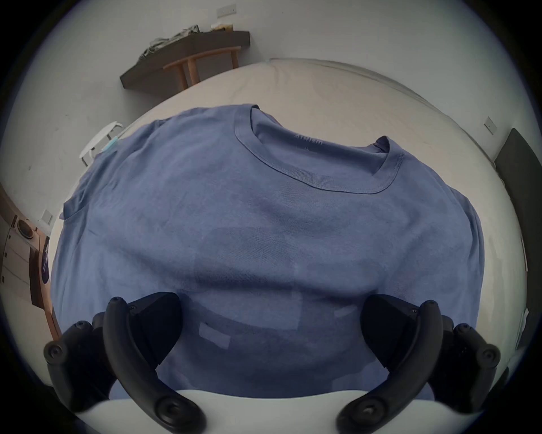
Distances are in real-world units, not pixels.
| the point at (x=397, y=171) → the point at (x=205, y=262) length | 9.6 inches |
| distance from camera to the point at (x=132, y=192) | 6.6 inches |
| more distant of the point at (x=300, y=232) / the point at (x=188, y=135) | The point at (x=188, y=135) |
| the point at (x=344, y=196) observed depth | 5.9 inches |
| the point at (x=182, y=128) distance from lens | 8.3 inches |
